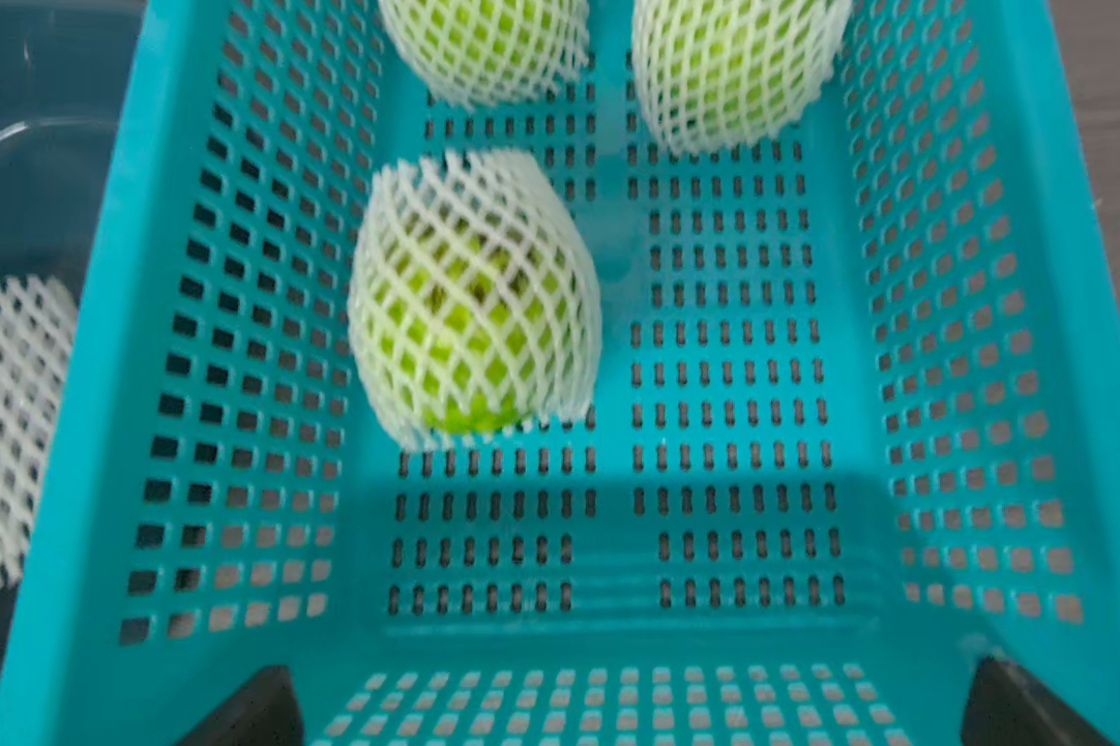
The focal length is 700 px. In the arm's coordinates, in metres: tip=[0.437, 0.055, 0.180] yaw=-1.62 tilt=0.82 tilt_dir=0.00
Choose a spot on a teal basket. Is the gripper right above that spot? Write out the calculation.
Teal basket: pixel (635, 634)
Where the gripper would land: (681, 619)
Gap right in the image ≈ -0.017 m
Gap up in the image ≈ -0.005 m
Image right, in the arm's axes = (cos(yaw), sin(yaw)) = (cos(-1.62), sin(-1.62)) = (-0.049, -0.999)
Image up, in the arm's axes = (-sin(yaw), cos(yaw)) = (0.999, -0.049)
Move = gap right × image right + gap up × image up = -0.017 × (-0.049, -0.999) + (-0.005) × (0.999, -0.049) = (-0.004, 0.017) m
Target = tip + move = (0.437, 0.055) + (-0.004, 0.017) = (0.433, 0.072) m
Length of the move = √((-0.004)² + 0.017²) = 0.017 m
Lined up (within 0.02 m)? 0.017 < 0.02, so yes
